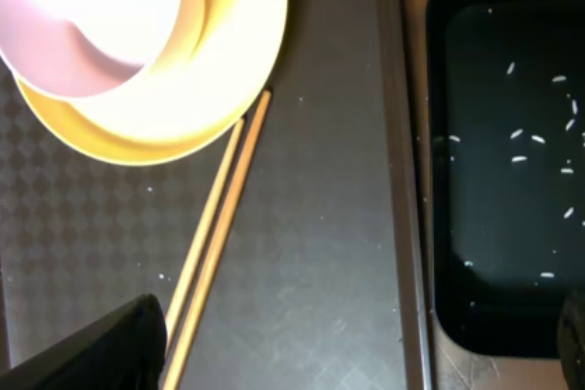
Prompt: Say whether the black tray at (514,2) is less than 80 mm from the pincer tips.
Response: no

Prompt: Does the TCP fall short of the yellow plate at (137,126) after 100 mm along its heading?
Response: yes

Prompt: In the left-right direction, how far is the yellow plate from the fingers? Answer in a sentence.
Response: To line the gripper up with the yellow plate, it needs to move 136 mm to the left.

